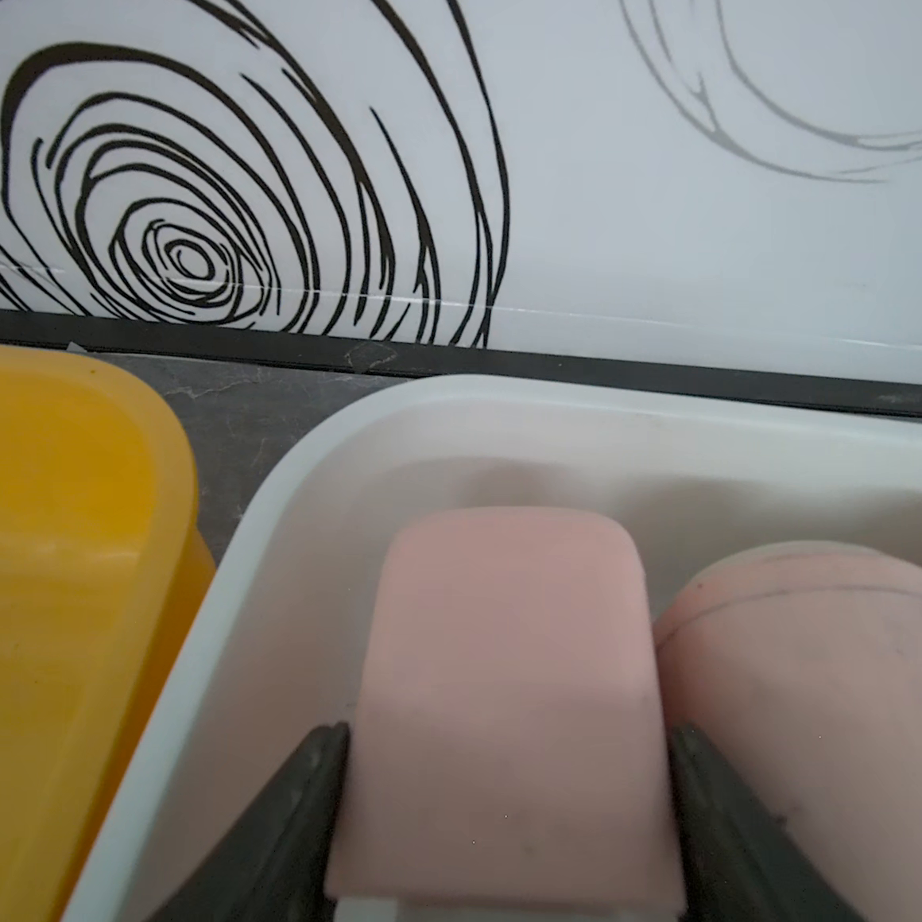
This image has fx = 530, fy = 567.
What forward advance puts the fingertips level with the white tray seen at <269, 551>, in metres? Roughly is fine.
about 0.03 metres
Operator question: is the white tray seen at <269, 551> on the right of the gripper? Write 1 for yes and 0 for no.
0
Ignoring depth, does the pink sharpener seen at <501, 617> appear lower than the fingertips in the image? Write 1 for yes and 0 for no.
0
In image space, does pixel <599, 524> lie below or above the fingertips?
above
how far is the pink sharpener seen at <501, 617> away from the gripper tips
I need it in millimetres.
about 26 millimetres
